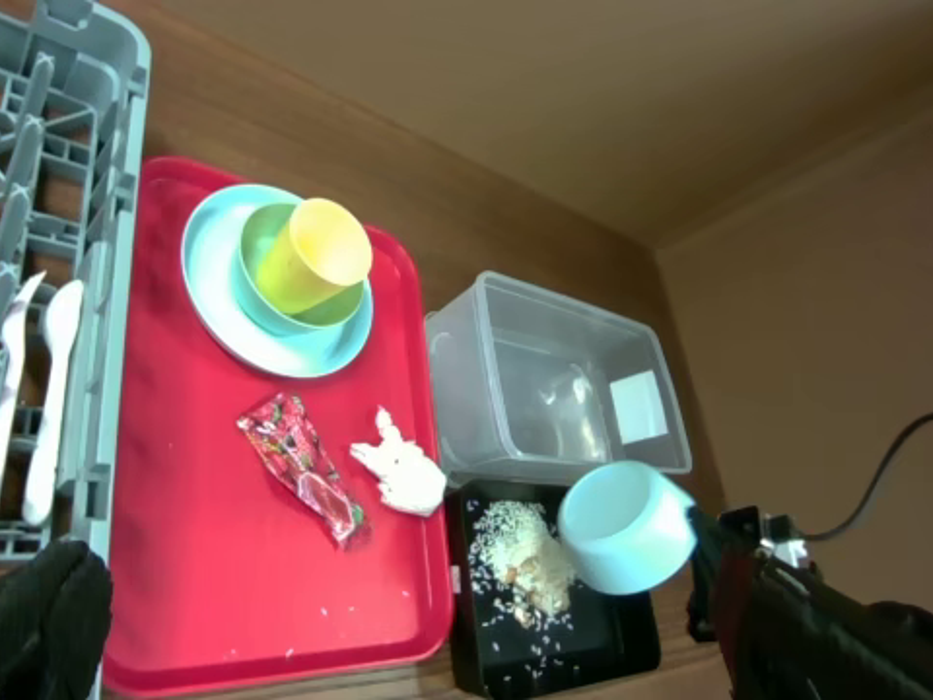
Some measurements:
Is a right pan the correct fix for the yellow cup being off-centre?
No
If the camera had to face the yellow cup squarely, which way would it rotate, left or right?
Left
